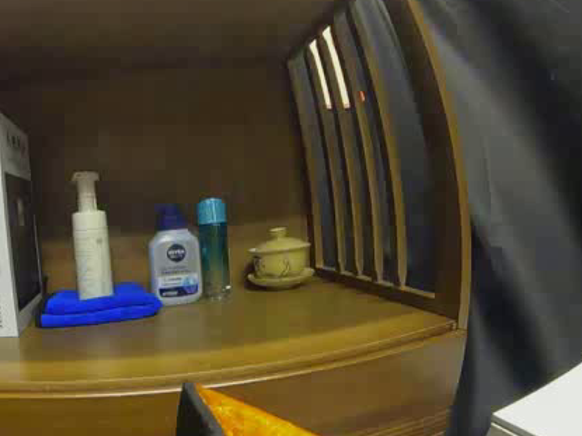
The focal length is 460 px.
Query: Using depth, how far is the surface at 404,373 from the surface at 101,375 in metres?
Result: 0.244
Query: Which object has the greater depth, the surface at 324,181 or the surface at 7,410?
Result: surface at 324,181
Query: how much farther is the surface at 404,373 compared to the surface at 101,375
[metres]
Result: 0.057
Query: which of the surface at 248,396 and the surface at 72,62 does the camera see from farther away
Result: surface at 72,62
Query: Estimate depth: the surface at 188,44. [metres]
Result: 0.550
Query: how far the surface at 72,62 from the surface at 188,44
[metres]
Result: 0.159
Query: Please compute the straight-line distance between the surface at 7,410 and the surface at 248,396. [metres]
Result: 0.176
